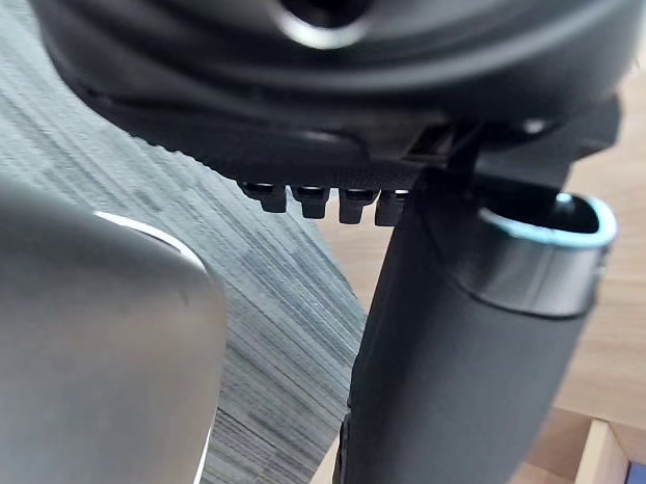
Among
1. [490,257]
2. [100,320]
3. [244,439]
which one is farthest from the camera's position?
[244,439]

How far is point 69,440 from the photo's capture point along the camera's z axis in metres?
0.105

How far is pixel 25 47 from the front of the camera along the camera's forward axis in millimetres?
485

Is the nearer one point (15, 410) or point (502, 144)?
point (502, 144)

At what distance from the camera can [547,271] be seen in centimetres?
3.9

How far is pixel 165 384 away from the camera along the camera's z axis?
13.5 centimetres

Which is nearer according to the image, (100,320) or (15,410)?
(15,410)

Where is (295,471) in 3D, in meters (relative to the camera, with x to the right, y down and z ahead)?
(-0.060, 0.492, 0.649)

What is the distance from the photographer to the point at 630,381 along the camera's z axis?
0.340 meters

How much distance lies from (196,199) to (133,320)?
50.8cm

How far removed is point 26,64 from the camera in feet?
1.588

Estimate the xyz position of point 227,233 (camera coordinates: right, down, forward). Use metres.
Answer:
(-0.188, -0.018, 0.623)

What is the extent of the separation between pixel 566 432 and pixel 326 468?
471mm

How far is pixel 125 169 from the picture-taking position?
1.785ft

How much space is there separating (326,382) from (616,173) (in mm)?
641

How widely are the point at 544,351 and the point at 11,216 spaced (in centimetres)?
16.0

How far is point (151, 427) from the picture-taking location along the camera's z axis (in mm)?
126

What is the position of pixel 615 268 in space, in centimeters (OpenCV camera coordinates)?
(29.3, 2.6, 29.6)

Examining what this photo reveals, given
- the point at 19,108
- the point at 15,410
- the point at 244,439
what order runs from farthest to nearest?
the point at 244,439, the point at 19,108, the point at 15,410

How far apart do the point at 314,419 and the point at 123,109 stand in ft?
2.483

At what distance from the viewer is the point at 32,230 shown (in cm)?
11.7

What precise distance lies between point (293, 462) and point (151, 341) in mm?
672

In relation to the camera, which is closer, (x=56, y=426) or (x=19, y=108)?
(x=56, y=426)
